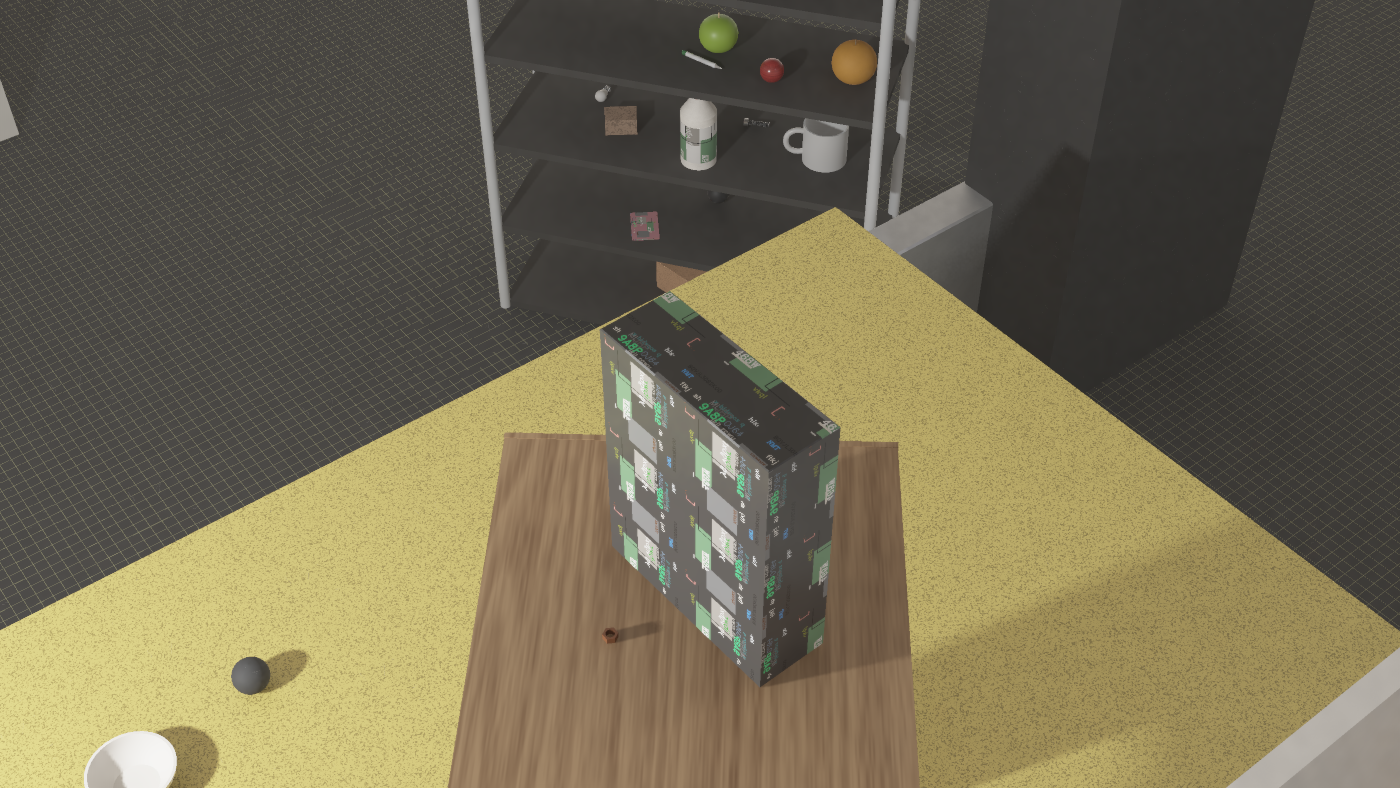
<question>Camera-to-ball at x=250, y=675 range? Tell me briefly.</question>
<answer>177cm.</answer>
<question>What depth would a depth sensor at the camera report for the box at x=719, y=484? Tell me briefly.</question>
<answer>Around 105cm.</answer>
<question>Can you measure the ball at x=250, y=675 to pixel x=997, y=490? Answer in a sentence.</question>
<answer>My estimate is 87cm.</answer>
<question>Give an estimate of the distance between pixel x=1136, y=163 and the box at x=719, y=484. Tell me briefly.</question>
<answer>About 207cm, straight-line.</answer>
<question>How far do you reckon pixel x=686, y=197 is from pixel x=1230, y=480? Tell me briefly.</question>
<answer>approx 118cm</answer>
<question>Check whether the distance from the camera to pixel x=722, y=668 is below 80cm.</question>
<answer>no</answer>
